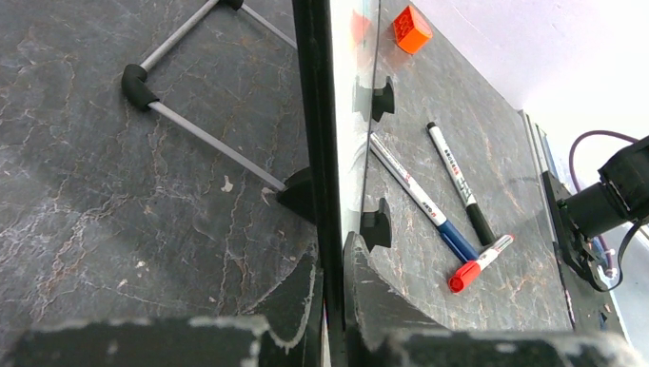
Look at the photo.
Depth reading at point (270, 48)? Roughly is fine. 324 mm
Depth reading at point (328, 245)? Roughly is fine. 105 mm
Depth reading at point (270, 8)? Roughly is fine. 360 mm
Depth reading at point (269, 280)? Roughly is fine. 204 mm
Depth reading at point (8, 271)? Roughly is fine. 140 mm
